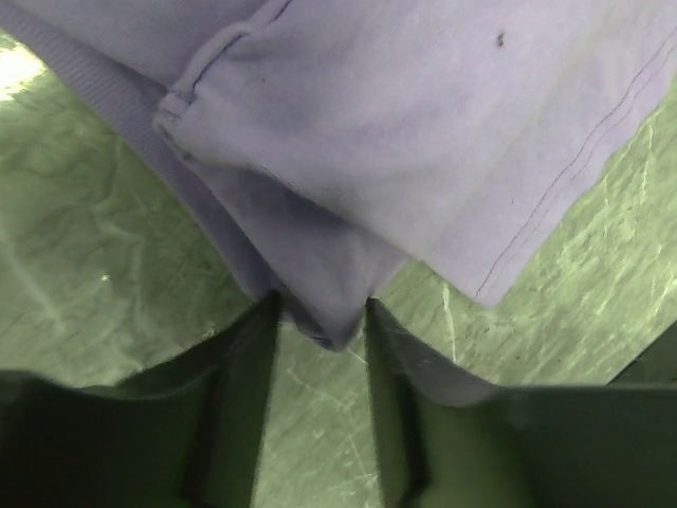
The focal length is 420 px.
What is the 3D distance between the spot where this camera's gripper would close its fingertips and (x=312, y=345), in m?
0.03

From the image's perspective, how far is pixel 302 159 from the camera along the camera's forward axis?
120 millimetres

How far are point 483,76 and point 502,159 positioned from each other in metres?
0.06

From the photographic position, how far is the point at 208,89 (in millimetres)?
108

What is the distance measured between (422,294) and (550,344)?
122 millimetres

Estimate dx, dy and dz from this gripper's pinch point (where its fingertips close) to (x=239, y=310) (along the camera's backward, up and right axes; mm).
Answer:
(1, -2, -29)

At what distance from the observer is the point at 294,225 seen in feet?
0.44

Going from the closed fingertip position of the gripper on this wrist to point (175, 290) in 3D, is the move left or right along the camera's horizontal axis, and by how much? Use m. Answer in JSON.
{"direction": "left", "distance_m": 0.047}

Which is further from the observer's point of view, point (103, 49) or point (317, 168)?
point (317, 168)

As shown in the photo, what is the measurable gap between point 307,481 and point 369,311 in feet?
0.39

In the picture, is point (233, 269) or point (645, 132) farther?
point (645, 132)

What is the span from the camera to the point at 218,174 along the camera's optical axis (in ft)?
0.40

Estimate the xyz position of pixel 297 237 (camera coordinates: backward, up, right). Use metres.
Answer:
(-0.136, 0.006, -0.013)

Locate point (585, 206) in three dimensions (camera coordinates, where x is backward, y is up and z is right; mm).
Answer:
(-210, 25, 127)

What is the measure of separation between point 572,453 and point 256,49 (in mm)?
107

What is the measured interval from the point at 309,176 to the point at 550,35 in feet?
0.26

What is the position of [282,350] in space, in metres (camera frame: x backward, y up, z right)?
(-0.097, -0.022, -0.013)

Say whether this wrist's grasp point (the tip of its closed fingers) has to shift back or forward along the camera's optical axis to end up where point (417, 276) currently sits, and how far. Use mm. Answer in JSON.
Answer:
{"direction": "forward", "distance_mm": 30}

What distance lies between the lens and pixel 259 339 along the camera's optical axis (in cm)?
10.0

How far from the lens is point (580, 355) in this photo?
0.28m

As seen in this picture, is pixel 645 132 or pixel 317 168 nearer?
pixel 317 168

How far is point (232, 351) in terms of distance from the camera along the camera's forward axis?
0.302 ft

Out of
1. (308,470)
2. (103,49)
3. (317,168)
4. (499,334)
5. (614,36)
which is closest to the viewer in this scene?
(103,49)

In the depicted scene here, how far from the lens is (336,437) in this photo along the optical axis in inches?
7.93

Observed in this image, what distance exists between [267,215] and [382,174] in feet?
0.12

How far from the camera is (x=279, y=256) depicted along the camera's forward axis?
137 mm

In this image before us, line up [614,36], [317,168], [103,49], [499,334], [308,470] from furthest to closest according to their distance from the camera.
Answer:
[499,334] → [308,470] → [614,36] → [317,168] → [103,49]
